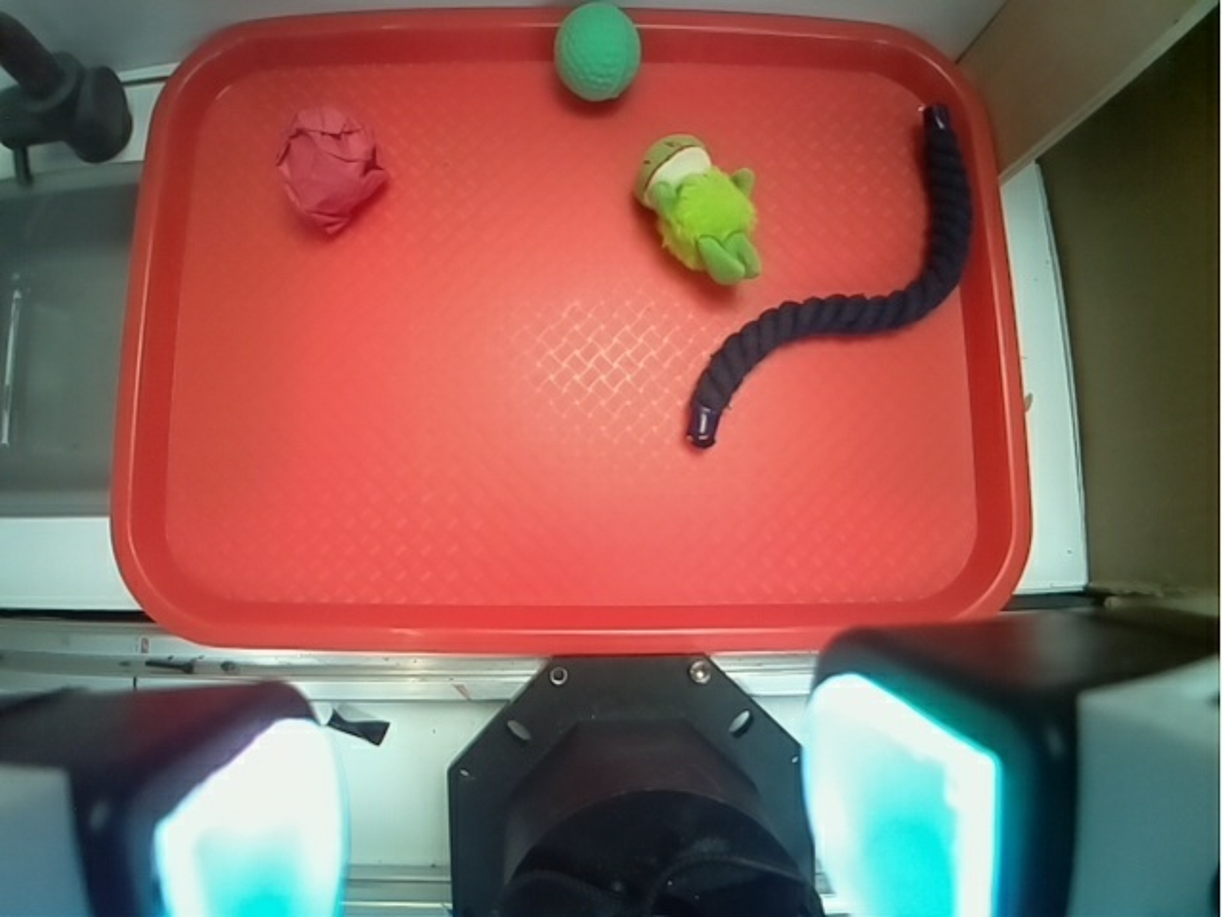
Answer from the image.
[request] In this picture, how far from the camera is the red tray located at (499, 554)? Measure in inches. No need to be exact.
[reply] Depth: 11 inches.
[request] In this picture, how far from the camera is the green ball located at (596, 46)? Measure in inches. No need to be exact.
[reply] Depth: 11 inches.
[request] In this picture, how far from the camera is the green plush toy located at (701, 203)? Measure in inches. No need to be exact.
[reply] Depth: 11 inches.
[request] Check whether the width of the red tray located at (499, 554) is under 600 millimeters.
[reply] yes
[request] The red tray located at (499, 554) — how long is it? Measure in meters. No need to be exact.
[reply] Probably 0.42 meters.
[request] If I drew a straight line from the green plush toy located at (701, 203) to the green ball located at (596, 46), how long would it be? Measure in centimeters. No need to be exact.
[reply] Approximately 9 centimeters.
